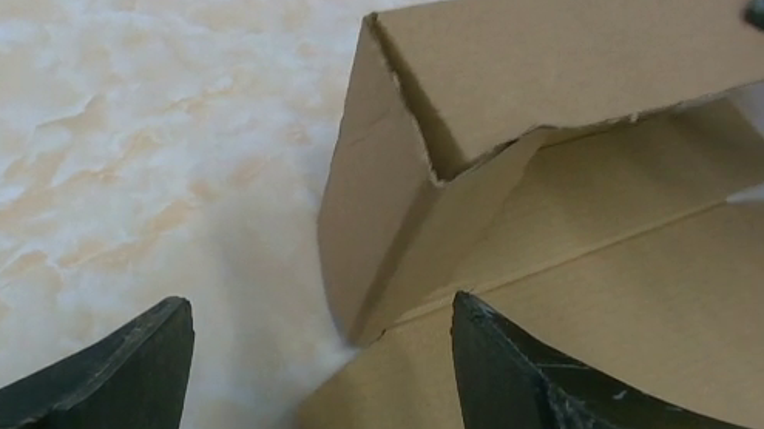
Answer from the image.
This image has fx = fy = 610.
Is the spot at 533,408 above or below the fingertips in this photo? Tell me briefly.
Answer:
In the photo, the spot at 533,408 is below the fingertips.
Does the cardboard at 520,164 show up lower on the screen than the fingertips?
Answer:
No.
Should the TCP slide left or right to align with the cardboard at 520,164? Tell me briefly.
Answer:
Going by the photo, right.
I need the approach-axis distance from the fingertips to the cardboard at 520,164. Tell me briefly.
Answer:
Around 3.2 centimetres to go.
